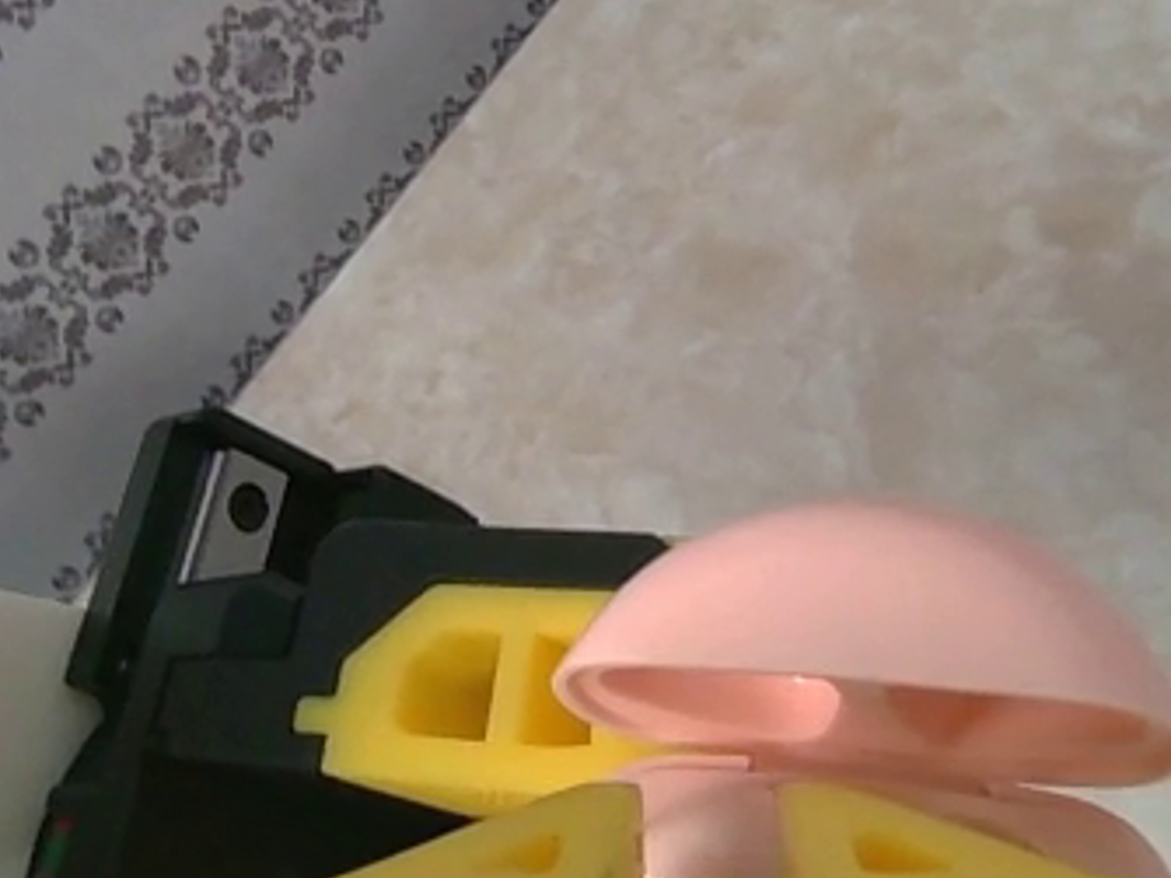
For the lid to end up horizontally centred in the image, which way sideways does it need to move?
A. left
B. right
A
Which 3D move takes the lid seen at column 830, row 631 to the pink charging case seen at column 917, row 655, stated as camera left/right, up/down and forward/back distances?
0.2 inches to the right, 0.1 inches down, 0.1 inches back.
